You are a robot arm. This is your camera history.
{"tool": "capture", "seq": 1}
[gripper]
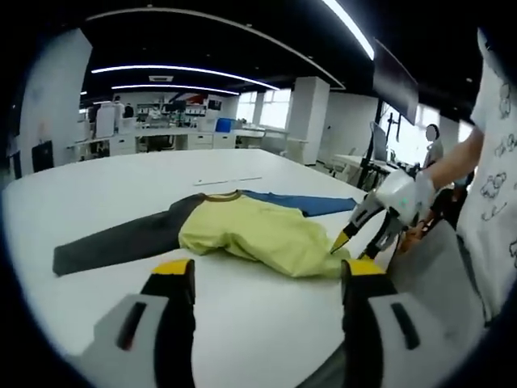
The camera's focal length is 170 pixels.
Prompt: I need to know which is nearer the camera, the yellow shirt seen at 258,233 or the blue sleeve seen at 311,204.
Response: The yellow shirt.

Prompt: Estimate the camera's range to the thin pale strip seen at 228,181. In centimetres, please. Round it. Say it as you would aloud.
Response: Sixty-three centimetres.

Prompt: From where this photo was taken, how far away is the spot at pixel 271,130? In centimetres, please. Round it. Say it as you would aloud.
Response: Two hundred ninety-three centimetres.

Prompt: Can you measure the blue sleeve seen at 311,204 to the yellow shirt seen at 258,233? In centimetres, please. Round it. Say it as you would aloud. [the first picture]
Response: Twenty-six centimetres.

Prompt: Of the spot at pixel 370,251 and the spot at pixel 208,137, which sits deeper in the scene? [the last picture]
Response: The spot at pixel 208,137.

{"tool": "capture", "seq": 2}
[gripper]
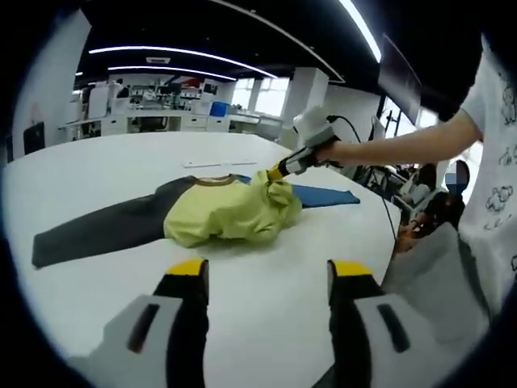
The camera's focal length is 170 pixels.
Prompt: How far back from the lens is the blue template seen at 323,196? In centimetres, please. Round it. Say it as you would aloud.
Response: Fifty-four centimetres.

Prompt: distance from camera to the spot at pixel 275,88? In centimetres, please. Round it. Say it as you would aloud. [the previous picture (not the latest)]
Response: Five hundred forty-seven centimetres.

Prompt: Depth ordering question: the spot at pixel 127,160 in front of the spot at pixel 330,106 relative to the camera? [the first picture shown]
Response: Yes.

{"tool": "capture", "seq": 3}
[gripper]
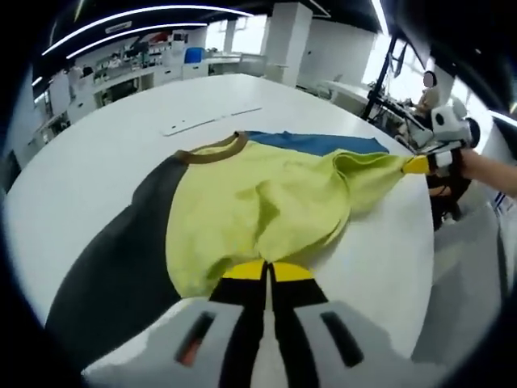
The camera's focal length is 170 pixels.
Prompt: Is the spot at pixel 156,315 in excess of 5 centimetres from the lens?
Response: Yes.

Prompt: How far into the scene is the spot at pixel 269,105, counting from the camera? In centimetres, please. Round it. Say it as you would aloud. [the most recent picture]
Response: Fifty-one centimetres.

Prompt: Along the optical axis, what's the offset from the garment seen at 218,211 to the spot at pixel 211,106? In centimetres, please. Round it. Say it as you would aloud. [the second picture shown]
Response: Two hundred ten centimetres.

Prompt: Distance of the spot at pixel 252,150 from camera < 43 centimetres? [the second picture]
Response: No.

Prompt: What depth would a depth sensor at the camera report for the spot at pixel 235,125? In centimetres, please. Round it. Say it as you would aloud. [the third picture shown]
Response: Thirty-seven centimetres.

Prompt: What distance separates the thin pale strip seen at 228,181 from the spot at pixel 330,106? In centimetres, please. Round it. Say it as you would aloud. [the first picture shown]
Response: Five hundred forty-eight centimetres.

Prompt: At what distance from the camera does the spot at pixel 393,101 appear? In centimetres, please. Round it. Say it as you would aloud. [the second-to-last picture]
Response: Sixty-five centimetres.

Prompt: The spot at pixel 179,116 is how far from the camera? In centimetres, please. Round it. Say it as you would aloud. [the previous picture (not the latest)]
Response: One hundred ninety-nine centimetres.

